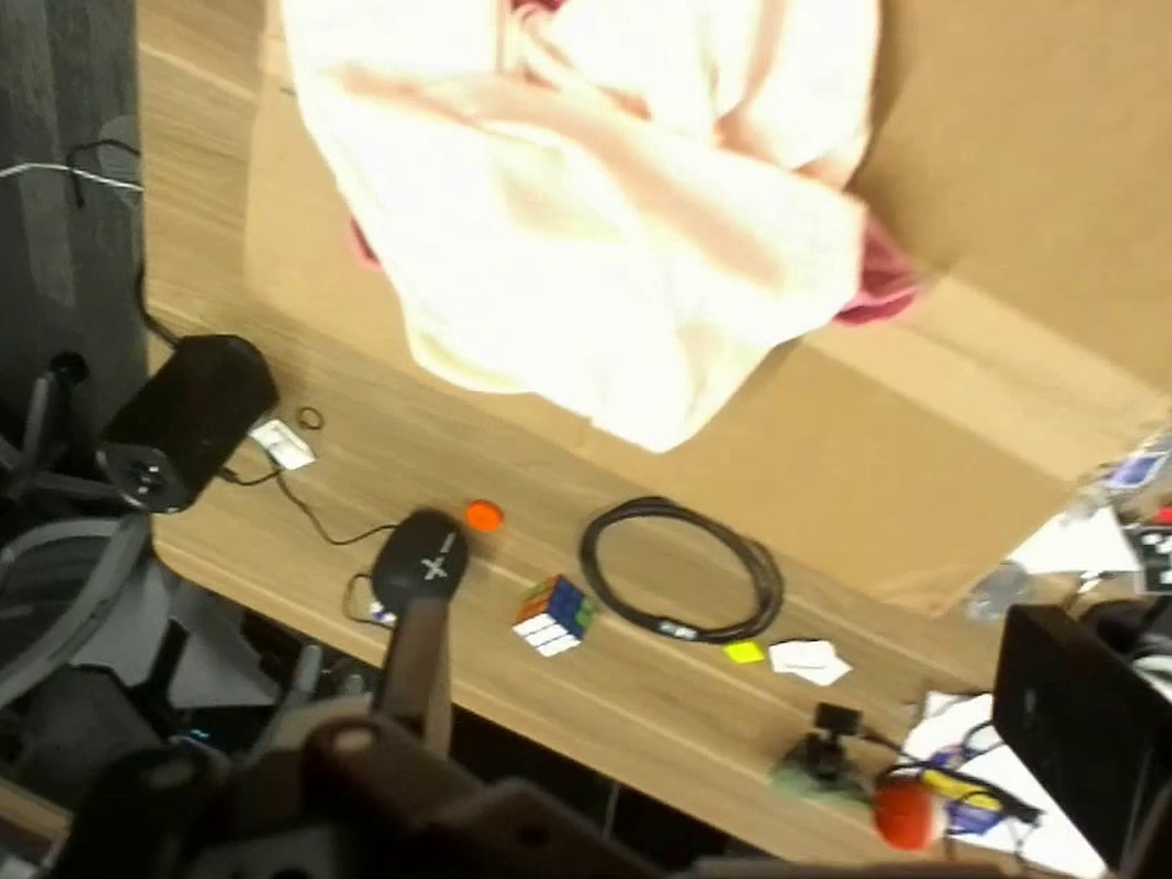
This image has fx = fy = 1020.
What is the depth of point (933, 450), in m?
0.523
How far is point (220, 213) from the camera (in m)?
0.938
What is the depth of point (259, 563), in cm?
134.2
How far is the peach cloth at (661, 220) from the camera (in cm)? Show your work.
Actual size ≈ 22.0 cm
Edges: (356, 220), (866, 220)
Size in pixels = 866 − 356 = 510 px
Depth = focal length × actual size / size in pixels = 1020 × 22.0 / 510 = 44.0 cm
